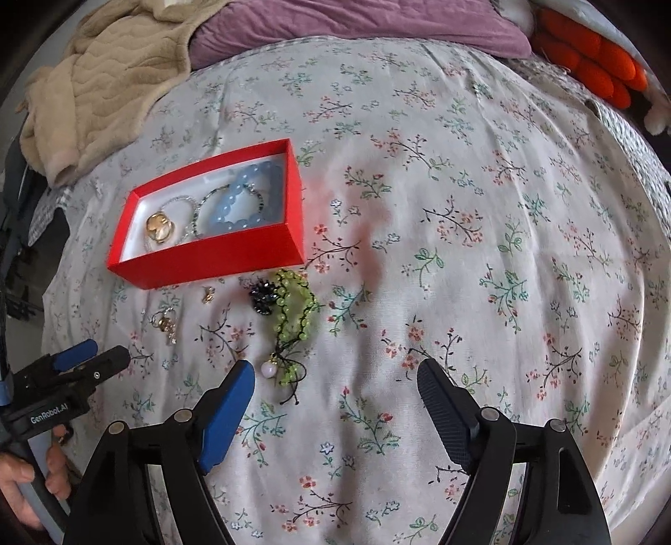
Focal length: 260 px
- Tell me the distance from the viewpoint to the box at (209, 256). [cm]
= 17.7
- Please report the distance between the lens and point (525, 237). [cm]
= 18.6
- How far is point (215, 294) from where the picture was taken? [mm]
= 204
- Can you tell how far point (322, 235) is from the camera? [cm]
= 21.4
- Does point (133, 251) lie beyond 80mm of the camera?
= Yes
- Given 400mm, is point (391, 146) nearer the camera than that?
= Yes
